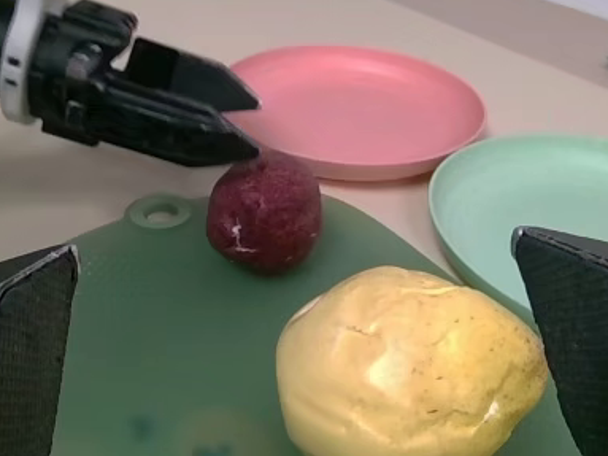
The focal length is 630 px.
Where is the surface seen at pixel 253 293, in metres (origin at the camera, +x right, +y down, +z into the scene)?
(-0.025, 0.031, 0.301)

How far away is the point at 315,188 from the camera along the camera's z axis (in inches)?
11.88

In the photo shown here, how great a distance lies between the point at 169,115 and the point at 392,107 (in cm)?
25.2

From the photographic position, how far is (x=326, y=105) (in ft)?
1.585

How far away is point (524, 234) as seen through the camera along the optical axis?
4.00 inches

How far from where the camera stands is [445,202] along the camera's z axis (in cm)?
37.3

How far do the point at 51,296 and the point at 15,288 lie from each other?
11 millimetres

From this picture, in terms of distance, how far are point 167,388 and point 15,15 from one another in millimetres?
169

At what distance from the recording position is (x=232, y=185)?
287 mm

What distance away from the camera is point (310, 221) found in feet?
0.969

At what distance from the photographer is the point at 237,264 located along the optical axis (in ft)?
1.035

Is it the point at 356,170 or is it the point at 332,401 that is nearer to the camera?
the point at 332,401

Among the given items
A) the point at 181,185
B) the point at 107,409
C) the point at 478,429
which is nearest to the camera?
the point at 478,429

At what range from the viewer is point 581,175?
1.340 ft

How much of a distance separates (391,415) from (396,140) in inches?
10.82

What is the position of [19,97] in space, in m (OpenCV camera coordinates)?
(-0.125, -0.057, 0.262)

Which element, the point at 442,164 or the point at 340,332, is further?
the point at 442,164

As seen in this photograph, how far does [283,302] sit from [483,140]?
0.639 ft

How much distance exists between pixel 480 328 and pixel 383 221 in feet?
0.544

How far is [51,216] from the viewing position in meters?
0.341

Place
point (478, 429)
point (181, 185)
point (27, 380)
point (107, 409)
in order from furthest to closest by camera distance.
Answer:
point (181, 185) > point (107, 409) > point (478, 429) > point (27, 380)

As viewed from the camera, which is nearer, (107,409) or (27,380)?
(27,380)

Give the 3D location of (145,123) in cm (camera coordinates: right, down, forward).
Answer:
(-6.9, -4.6, 26.7)
